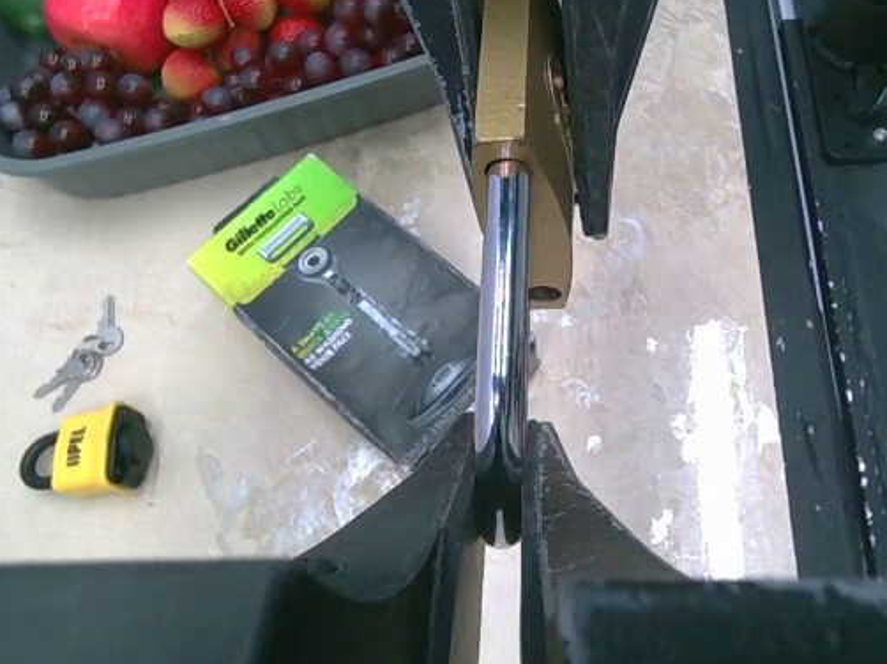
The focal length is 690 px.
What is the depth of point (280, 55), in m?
0.436
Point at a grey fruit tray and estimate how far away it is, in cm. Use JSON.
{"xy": [280, 126], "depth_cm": 43.6}
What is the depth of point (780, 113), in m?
0.485
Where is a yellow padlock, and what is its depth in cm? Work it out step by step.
Pixel: (99, 449)
Edge pixels: (23, 456), (152, 444)
Apparent size = sqrt((152 - 23)**2 + (456 - 444)**2) = 130 px
True size ~ 7.2 cm
Distance = focal length * true size / apparent size = 690 * 7.2 / 130 = 38.2 cm
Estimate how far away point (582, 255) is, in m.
0.443
